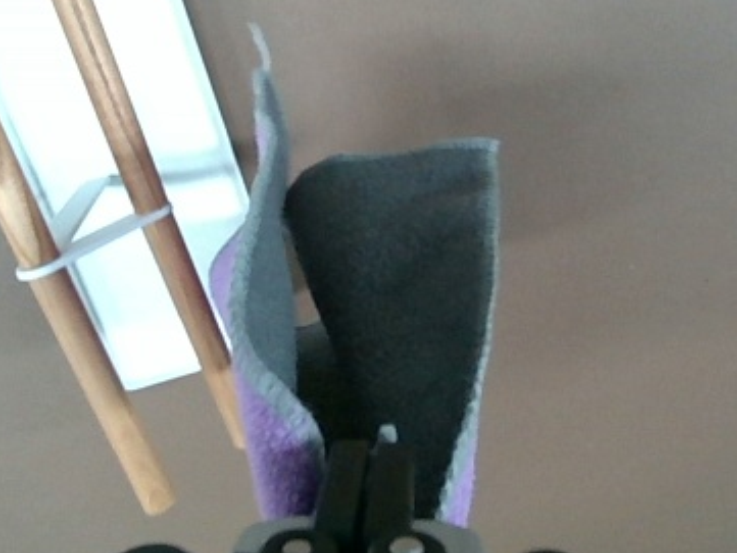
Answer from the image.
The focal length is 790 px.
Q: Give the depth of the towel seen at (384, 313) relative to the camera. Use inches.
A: Close to 7.7 inches.
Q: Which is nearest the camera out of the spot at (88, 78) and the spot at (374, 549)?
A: Going with the spot at (374, 549).
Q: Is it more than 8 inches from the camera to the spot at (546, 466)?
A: yes
